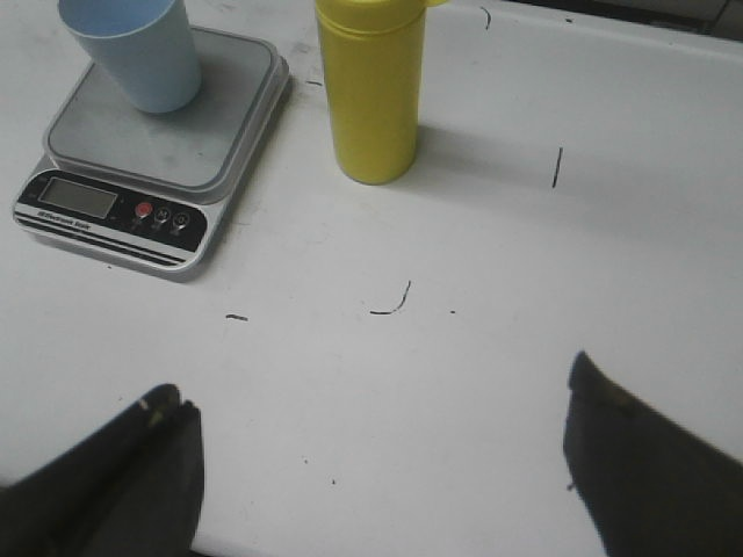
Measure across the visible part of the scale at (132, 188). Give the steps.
True size ≈ 14.7 cm
Opposite edges: (66, 100), (240, 180)
Apparent size = √((240 - 66)² + (180 - 100)²) = 192 px
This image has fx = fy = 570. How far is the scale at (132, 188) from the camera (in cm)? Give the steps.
Distance from the camera = focal length × true size / apparent size = 570 × 14.7 / 192 = 43.6 cm
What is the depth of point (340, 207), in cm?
42.8
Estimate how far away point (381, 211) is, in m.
0.43
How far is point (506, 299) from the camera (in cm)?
39.3
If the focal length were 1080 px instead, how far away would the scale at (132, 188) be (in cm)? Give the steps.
Distance from the camera = focal length × true size / apparent size = 1080 × 14.7 / 192 = 82.7 cm
